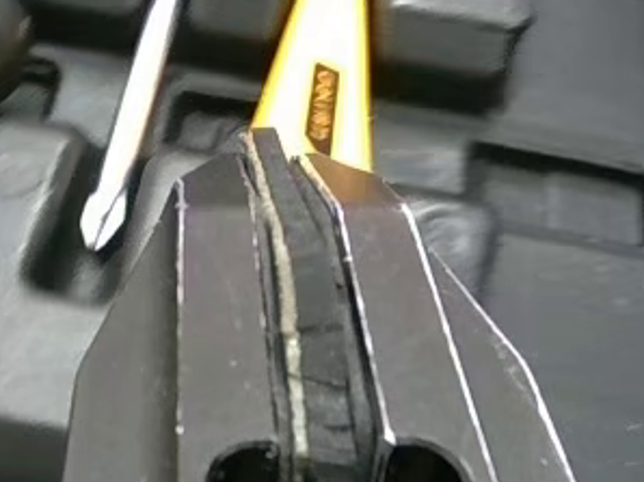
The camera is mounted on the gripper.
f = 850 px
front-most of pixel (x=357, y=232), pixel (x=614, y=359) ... pixel (x=357, y=232)
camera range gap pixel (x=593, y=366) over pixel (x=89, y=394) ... 6 cm
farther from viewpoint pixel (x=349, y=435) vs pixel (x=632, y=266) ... pixel (x=632, y=266)
